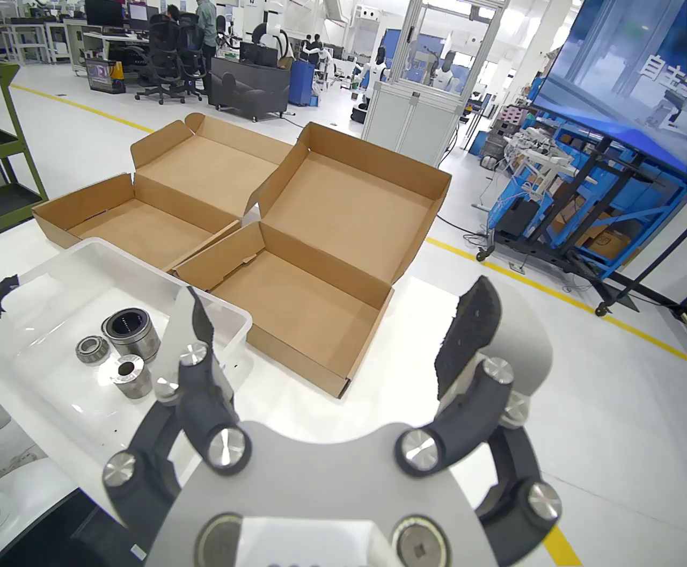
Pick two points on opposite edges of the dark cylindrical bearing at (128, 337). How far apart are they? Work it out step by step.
Actual size ≈ 5.4 cm
Opposite edges: (115, 348), (150, 322)
Apparent size = √((150 - 115)² + (348 - 322)²) = 44 px
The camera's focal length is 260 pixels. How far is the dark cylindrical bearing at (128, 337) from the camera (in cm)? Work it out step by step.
Distance = focal length × actual size / apparent size = 260 × 5.4 / 44 = 31.9 cm
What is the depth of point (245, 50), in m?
2.676
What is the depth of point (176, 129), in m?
0.637
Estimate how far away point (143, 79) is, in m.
2.844
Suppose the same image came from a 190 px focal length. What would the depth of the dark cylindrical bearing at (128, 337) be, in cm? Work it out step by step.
Distance = focal length × actual size / apparent size = 190 × 5.4 / 44 = 23.3 cm
